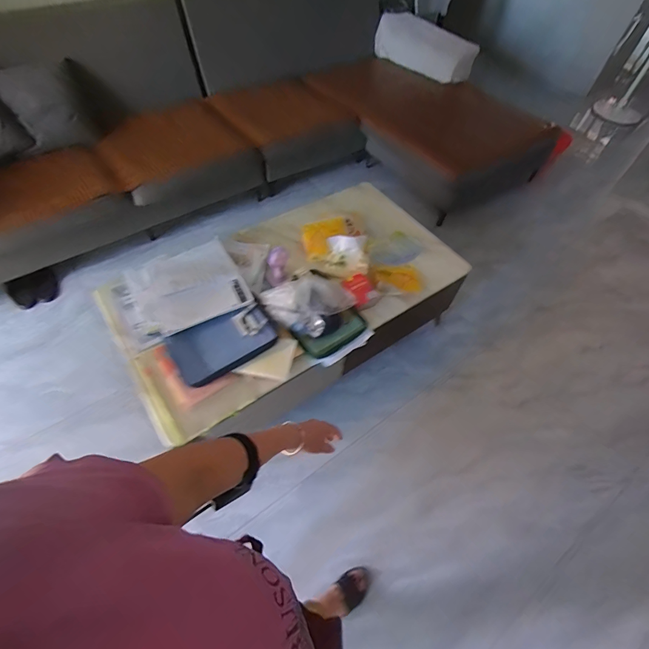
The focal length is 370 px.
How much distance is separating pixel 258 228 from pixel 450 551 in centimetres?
137.8

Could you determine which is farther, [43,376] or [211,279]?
[43,376]

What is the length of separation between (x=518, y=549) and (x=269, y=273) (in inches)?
51.40

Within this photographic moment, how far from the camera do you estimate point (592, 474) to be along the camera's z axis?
4.702ft

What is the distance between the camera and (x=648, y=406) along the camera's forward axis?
1666 millimetres

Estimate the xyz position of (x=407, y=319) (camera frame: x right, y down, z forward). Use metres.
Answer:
(0.328, -0.020, 1.450)

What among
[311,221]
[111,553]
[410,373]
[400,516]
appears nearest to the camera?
[111,553]

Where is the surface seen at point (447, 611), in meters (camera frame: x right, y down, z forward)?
(0.389, 0.907, 1.168)

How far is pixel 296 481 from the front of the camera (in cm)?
135.9

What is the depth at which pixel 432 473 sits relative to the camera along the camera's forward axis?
4.826ft

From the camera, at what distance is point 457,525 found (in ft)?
4.385

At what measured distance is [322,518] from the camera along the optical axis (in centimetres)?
129.9

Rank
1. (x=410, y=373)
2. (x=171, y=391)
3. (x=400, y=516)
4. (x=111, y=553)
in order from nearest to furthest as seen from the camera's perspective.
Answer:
(x=111, y=553)
(x=171, y=391)
(x=400, y=516)
(x=410, y=373)

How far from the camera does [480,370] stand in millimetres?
1759

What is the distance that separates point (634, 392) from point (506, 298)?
2.271ft

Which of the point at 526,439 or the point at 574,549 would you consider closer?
the point at 574,549

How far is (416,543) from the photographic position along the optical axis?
4.230 ft

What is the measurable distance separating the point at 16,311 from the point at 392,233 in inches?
69.51

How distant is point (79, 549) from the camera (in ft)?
0.644

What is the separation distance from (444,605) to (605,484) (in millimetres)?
779

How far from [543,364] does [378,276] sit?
36.32 inches

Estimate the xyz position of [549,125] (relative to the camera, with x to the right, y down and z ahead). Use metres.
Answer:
(1.403, -1.237, 2.296)
